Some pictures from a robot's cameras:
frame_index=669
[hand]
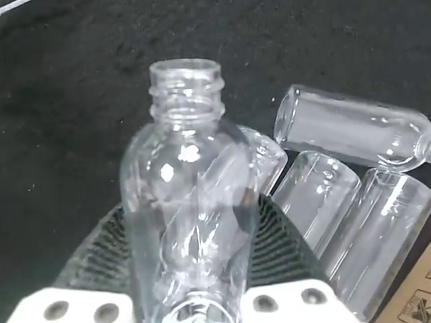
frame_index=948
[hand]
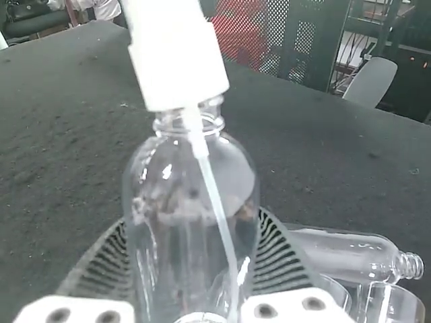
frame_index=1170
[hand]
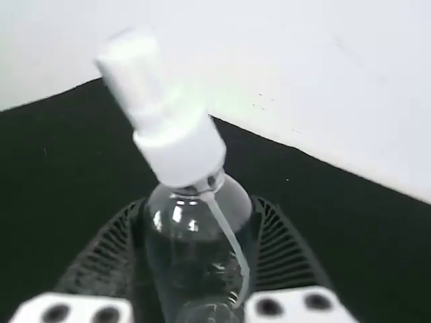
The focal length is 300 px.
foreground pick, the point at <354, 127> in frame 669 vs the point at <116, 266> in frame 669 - The point at <116, 266> in frame 669
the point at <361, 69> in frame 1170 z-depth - 26 centimetres
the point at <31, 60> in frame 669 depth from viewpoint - 22 centimetres
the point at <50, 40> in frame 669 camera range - 22 centimetres
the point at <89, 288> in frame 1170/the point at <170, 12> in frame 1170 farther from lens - The point at <170, 12> in frame 1170
